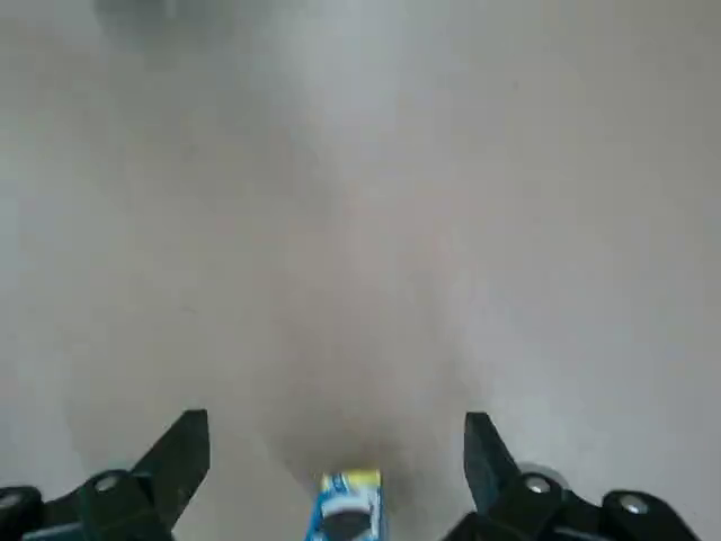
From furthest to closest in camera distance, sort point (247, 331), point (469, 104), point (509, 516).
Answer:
1. point (247, 331)
2. point (469, 104)
3. point (509, 516)

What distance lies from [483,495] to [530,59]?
0.415 m

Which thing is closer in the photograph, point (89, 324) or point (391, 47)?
point (391, 47)

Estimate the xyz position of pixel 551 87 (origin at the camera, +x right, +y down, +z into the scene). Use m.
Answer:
(0.179, -0.180, 0.411)

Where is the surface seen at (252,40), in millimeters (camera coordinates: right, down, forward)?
(-107, -231, 424)

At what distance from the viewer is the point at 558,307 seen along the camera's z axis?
42.7 cm

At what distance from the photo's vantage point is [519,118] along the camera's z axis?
1.363ft

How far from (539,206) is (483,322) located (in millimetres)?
125

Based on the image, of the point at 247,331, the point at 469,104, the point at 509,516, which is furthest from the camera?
the point at 247,331

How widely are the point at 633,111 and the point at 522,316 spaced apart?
0.220m

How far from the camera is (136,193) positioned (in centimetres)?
44.3

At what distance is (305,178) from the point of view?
1.418ft

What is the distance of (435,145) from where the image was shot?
42.2 centimetres

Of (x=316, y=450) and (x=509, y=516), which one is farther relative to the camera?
(x=316, y=450)

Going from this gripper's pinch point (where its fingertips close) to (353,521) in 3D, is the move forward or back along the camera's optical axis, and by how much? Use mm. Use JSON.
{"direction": "forward", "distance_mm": 227}

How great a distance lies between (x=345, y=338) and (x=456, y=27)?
0.319 m

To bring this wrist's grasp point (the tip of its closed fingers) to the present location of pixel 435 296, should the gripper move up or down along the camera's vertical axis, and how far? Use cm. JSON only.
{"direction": "up", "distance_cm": 3.1}

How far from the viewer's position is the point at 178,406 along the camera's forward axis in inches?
18.11

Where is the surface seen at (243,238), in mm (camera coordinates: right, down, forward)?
(-120, -39, 441)

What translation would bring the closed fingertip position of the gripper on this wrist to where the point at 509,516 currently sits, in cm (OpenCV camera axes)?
(3.7, -0.4, -7.2)

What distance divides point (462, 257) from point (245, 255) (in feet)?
0.712

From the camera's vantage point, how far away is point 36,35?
0.436 meters

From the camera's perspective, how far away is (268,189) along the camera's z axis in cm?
43.5

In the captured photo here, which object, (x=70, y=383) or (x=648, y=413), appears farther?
(x=70, y=383)

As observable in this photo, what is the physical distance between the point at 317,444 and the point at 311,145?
30.4 centimetres

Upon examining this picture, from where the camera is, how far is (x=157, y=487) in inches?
4.22

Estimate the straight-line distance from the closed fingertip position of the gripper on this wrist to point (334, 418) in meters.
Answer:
0.310
